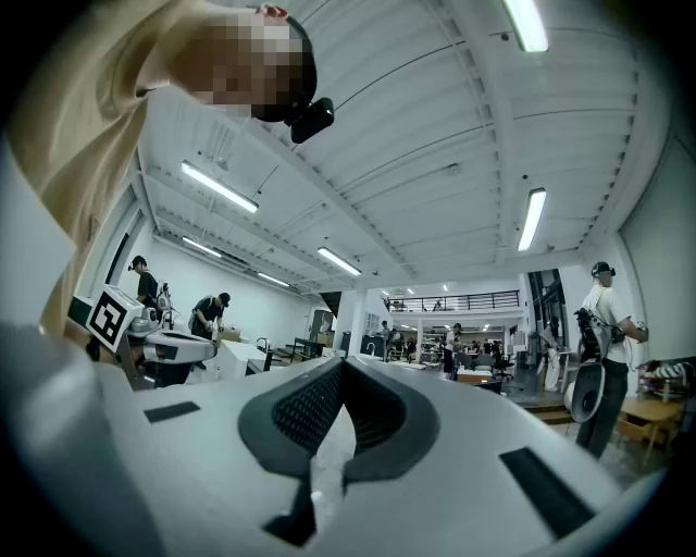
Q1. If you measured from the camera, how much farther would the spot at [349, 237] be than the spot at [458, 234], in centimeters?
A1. 66 cm

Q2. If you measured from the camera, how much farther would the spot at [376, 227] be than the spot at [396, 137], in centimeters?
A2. 132 cm

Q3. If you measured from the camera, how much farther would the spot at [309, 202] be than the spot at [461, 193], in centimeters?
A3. 65 cm

